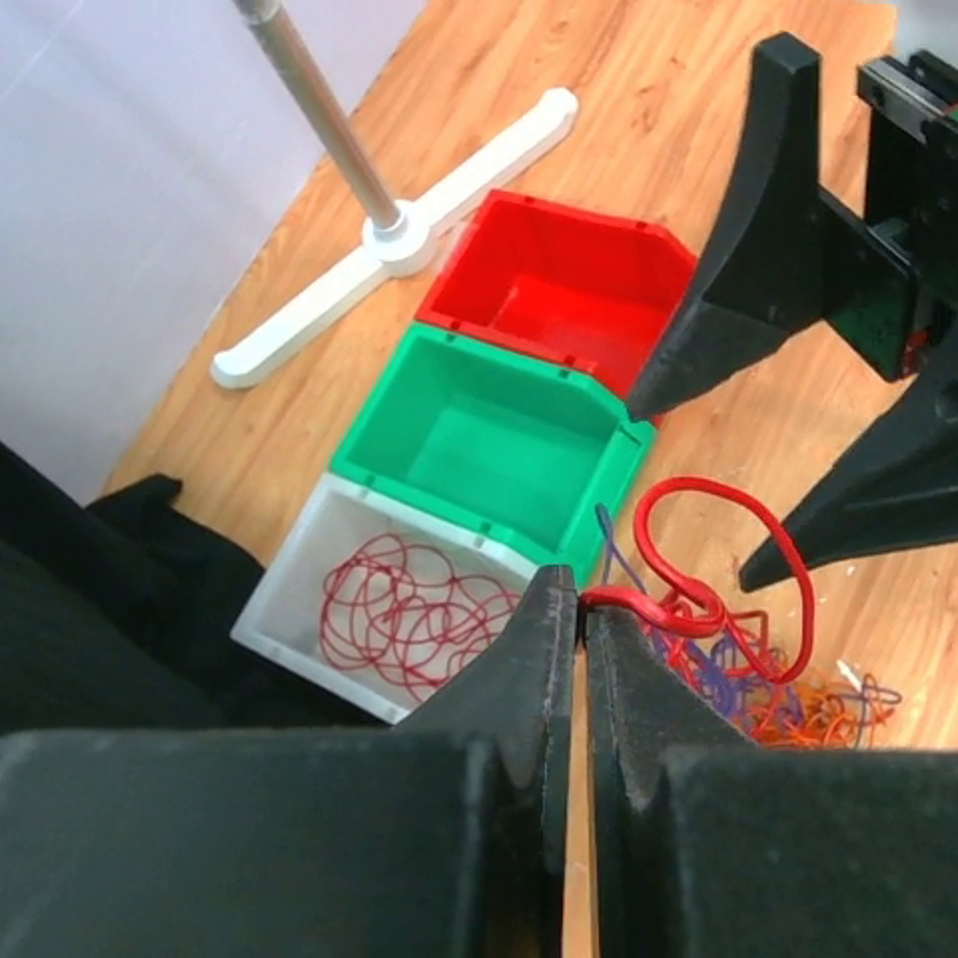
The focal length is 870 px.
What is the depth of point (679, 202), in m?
0.686
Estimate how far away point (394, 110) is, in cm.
79.5
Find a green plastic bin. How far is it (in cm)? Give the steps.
Pixel: (497, 440)
Opposite edges: (460, 526), (533, 360)
Apparent span = sqrt((533 - 460)^2 + (526 - 360)^2) = 181 px
Physical span ≈ 12.0 cm
Distance = focal length * physical span / apparent span = 870 * 12.0 / 181 = 57.7 cm
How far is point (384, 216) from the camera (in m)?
0.670
